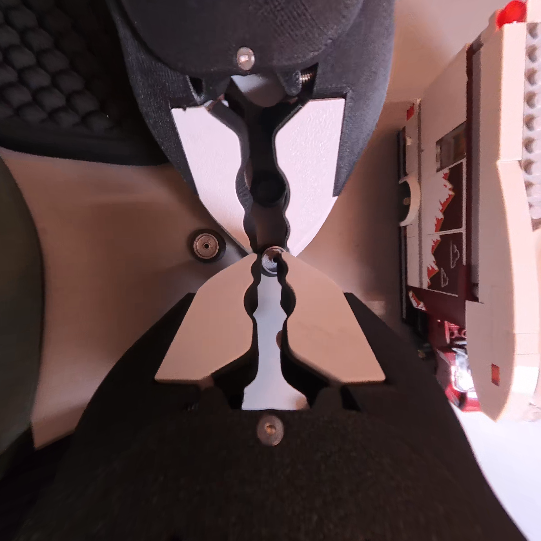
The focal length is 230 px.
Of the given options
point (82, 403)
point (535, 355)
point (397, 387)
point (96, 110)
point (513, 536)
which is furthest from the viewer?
point (82, 403)

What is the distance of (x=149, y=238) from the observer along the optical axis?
0.170 meters

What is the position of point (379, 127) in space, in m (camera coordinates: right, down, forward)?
(0.076, -0.099, 0.158)

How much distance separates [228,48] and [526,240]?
0.124 m

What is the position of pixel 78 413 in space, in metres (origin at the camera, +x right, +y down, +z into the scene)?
(-0.153, 0.114, 0.181)

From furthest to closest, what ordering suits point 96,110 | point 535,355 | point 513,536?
1. point 96,110
2. point 535,355
3. point 513,536

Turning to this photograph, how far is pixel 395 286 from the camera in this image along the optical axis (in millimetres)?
164

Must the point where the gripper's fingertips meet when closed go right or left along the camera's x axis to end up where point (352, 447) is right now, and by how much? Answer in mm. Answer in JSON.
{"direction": "right", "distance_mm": 17}

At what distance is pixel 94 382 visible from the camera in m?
0.179

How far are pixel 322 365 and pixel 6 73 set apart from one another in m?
0.253

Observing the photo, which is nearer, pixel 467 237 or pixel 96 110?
pixel 467 237

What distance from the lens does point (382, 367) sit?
0.219 ft

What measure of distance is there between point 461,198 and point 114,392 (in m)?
0.153

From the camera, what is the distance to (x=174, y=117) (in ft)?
0.310

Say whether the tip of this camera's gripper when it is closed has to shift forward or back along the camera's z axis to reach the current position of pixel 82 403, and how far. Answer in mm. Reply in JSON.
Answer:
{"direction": "forward", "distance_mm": 36}

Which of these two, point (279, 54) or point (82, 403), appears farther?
point (82, 403)

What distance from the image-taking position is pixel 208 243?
158 mm

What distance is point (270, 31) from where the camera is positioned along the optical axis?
0.069 meters

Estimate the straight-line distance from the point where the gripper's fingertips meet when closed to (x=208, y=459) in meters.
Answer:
0.110

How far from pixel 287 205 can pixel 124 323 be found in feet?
0.504

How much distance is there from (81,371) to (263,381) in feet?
0.473

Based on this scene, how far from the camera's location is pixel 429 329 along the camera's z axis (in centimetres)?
14.4

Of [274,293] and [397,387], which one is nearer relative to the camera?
[397,387]

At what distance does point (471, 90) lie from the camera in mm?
97

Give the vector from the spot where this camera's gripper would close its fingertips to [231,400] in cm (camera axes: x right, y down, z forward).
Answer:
(-2.9, 10.7, 2.8)

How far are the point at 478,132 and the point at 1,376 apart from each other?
1.001ft

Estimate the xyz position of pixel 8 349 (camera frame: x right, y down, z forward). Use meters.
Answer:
(-0.182, 0.055, 0.157)
